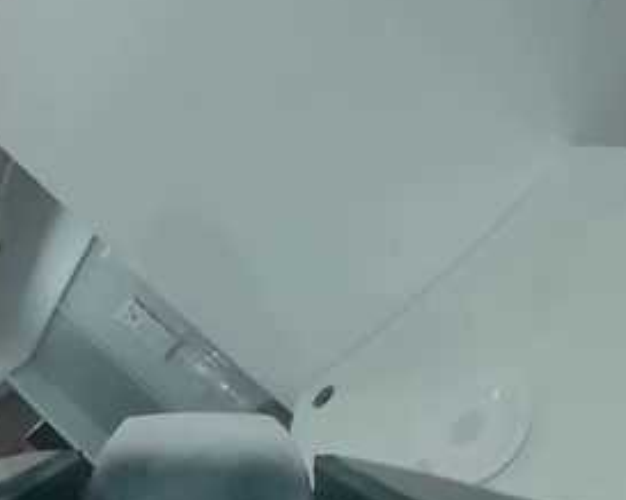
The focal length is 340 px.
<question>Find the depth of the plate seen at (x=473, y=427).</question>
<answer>Around 36.8 cm.</answer>
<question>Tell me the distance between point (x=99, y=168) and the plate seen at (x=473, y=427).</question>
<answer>Around 86.3 cm.</answer>
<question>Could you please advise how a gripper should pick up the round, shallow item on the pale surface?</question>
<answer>Gently, by its rim</answer>
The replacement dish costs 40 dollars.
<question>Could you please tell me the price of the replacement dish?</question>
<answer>The replacement dish costs 40 dollars.</answer>
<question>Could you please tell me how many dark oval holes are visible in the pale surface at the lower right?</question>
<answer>There is one dark oval hole.</answer>
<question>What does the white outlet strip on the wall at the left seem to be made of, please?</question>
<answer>Plastic</answer>
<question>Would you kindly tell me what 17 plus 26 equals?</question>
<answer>43</answer>
